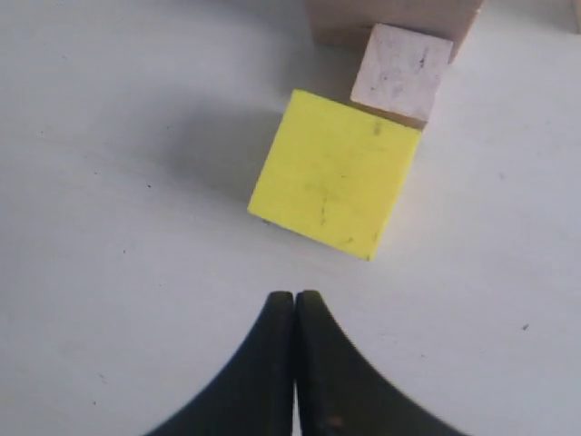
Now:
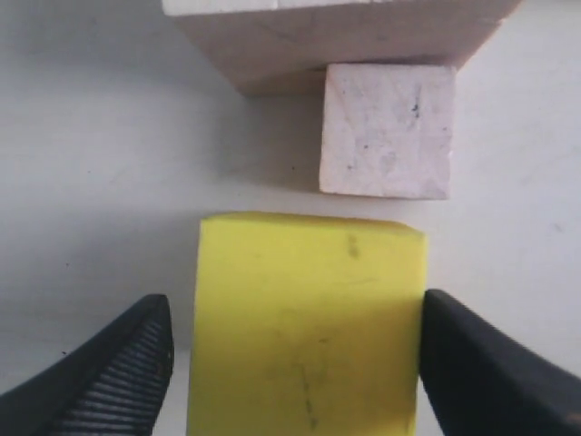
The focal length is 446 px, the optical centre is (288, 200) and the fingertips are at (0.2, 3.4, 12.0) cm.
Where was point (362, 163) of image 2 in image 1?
[381, 88]
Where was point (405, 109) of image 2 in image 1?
[415, 60]
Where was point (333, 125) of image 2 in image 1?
[369, 61]
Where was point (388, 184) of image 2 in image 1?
[394, 104]
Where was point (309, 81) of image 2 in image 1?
[360, 37]
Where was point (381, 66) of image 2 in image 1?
[406, 31]
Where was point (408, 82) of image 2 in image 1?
[421, 44]
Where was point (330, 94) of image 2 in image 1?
[372, 42]
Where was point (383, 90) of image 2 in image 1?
[405, 45]
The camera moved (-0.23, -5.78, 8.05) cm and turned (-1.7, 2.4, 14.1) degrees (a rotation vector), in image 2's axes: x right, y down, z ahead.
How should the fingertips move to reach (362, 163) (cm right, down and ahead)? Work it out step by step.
Match in image 1: (381, 88)
Lens distortion: small
With the camera's turn undone = (381, 88) rotated by (1.7, -2.4, -14.1) degrees = (331, 58)
Parallax in y = 58 - 163 = -105 px
Pixels from centre = 58 - 200 = -142 px
Depth = (focal length * move down - pixels from centre * move ahead) / parallax = (446 * (-5.78) - (-142) * 8.05) / (-105) = (-2577.88 - (-1143.1)) / (-105) = -1434.78 / (-105) = 13.7 cm
Right of the camera = (x - centre x) * depth / focal length = (362 - 288) * 13.7 / 446 = 2.3 cm
Down from the camera = (y - centre y) * depth / focal length = (163 - 200) * 13.7 / 446 = -1.1 cm
Offset = (right, down, depth) - fingertips = (2.3, -1.1, 13.7) - (0.2, 3.4, 12.0) = (2.1, -4.5, 1.7) cm
Between the fingers? no
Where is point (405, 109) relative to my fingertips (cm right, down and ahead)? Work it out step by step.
Match in image 1: (415, 60)
Lens distortion: small
With the camera's turn undone = (415, 60) rotated by (1.7, -2.4, -14.1) degrees = (357, 22)
Parallax in y = 22 - 109 = -87 px
Pixels from centre = 22 - 200 = -178 px
Depth = (focal length * move down - pixels from centre * move ahead) / parallax = (446 * (-5.78) - (-178) * 8.05) / (-87) = (-2577.88 - (-1432.9)) / (-87) = -1144.98 / (-87) = 13.2 cm
Right of the camera = (x - centre x) * depth / focal length = (405 - 288) * 13.2 / 446 = 3.5 cm
Down from the camera = (y - centre y) * depth / focal length = (109 - 200) * 13.2 / 446 = -2.7 cm
Offset = (right, down, depth) - fingertips = (3.5, -2.7, 13.2) - (0.2, 3.4, 12.0) = (3.3, -6.1, 1.2) cm
Between the fingers? no
